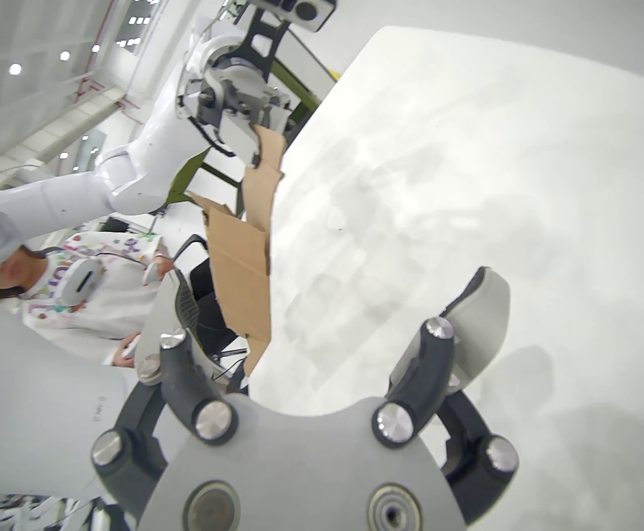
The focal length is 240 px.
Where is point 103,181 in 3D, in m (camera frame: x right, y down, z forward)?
(-0.370, -0.114, 0.398)

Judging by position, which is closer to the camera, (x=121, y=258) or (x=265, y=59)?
(x=265, y=59)

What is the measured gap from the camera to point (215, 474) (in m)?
0.05

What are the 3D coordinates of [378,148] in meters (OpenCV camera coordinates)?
(0.095, -0.153, 0.370)

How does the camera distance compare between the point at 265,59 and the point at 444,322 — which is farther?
the point at 265,59

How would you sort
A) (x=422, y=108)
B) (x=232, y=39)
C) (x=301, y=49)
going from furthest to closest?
(x=301, y=49) → (x=422, y=108) → (x=232, y=39)

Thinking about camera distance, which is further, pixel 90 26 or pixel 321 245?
pixel 90 26

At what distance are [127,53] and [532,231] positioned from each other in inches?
277.06

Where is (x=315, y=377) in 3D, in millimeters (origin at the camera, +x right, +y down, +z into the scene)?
(-3, 174, 313)

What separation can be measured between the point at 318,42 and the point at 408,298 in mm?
3160

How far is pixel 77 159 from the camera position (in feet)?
14.09

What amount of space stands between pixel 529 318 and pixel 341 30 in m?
2.90

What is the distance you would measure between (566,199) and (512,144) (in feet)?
0.26

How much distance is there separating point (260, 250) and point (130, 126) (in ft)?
20.98

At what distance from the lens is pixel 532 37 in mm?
852

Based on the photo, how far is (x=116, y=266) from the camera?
76.4cm

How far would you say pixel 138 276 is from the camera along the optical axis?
79.6 centimetres

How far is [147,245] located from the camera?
0.91 m

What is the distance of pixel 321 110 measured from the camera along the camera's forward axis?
0.58 meters

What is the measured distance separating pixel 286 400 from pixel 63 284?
0.75m

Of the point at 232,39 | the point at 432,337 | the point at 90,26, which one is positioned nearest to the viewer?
the point at 432,337

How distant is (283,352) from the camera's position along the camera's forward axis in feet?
1.26

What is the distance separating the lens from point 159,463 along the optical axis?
0.06 metres
